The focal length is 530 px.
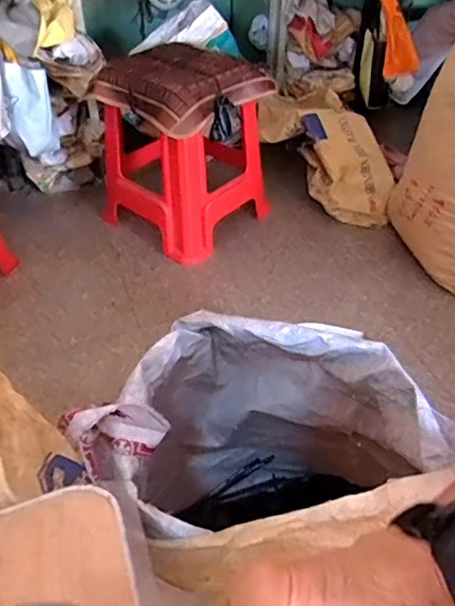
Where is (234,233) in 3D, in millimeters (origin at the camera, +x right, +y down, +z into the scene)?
(22, -228, 1701)

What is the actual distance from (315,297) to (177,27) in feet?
3.395

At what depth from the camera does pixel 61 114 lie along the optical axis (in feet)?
5.839

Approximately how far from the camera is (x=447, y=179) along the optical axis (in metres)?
1.316

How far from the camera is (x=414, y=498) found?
0.455m

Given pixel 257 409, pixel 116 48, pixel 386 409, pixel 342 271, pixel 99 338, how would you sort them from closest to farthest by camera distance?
pixel 386 409
pixel 257 409
pixel 99 338
pixel 342 271
pixel 116 48

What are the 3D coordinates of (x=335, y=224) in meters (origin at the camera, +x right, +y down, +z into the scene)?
(0.353, -0.260, 1.715)

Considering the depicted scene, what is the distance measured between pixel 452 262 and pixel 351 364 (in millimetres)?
942

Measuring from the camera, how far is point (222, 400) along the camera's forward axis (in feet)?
2.655

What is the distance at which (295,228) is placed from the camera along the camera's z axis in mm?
1711

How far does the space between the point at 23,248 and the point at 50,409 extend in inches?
25.64

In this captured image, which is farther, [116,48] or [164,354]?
[116,48]

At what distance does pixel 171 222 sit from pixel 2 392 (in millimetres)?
1099

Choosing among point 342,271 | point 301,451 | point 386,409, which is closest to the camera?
point 386,409

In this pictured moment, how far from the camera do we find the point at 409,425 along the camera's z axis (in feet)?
1.905

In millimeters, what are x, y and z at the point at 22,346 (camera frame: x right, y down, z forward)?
(-495, 99, 1327)

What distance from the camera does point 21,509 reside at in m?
0.409

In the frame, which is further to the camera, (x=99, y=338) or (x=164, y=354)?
(x=99, y=338)

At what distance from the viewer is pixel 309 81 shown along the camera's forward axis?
2.068 m

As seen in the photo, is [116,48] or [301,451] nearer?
[301,451]

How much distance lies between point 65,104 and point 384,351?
1.563 metres

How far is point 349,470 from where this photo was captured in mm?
874

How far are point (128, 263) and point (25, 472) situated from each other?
1.172m
